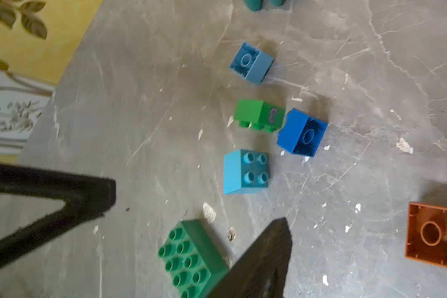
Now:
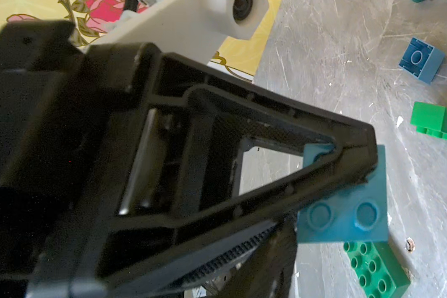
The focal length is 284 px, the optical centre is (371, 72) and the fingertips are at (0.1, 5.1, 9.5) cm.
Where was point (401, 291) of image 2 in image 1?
[218, 278]
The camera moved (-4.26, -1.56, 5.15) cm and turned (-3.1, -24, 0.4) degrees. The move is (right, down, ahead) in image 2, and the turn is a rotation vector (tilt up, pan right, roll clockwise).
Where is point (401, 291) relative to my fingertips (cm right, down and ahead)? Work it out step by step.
In image 1: (218, 278)
Lens distortion: small
With the camera's turn undone = (218, 278) rotated by (3.1, 24, -0.4) degrees = (353, 234)
Parallax in y = 234 - 291 = -57 px
Pixels from centre = 234 - 72 = 162 px
Depth = (focal length × move down - pixels from centre × move ahead) / parallax = (284 × (-1.56) - 162 × 5.15) / (-57) = (-443.04 - 834.3) / (-57) = -1277.34 / (-57) = 22.4 cm
Right of the camera ≈ 2.4 cm
Down from the camera ≈ 16.1 cm
From the fingertips = (right, down, depth) - fingertips = (2.4, 16.1, 22.4) - (0.1, 5.1, 9.5) = (2.3, 11.0, 12.9) cm
Is that point where the fingertips would close? no
